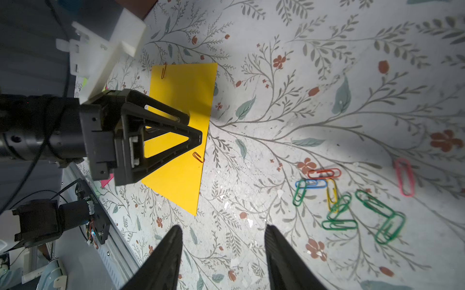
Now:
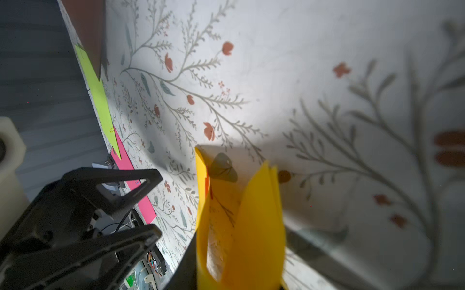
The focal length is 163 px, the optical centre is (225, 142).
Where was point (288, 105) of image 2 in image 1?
[244, 56]
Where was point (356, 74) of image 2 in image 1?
[261, 46]
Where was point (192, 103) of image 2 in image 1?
[203, 59]
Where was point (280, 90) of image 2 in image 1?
[242, 51]
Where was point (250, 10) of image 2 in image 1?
[237, 26]
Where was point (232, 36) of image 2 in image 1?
[229, 33]
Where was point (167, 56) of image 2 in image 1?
[194, 37]
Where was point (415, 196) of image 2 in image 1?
[270, 77]
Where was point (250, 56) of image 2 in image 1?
[235, 40]
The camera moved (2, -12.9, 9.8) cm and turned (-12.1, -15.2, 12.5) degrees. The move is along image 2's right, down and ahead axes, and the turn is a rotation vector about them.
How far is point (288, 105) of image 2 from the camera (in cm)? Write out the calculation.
Match in image 1: (244, 56)
Lens distortion: small, but non-square pixels can throw off triangulation
Depth by eye ~ 6.3 cm
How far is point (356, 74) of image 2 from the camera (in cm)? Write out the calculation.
Match in image 1: (261, 46)
Lens distortion: small, but non-square pixels can throw off triangulation
Depth by eye ~ 4.6 cm
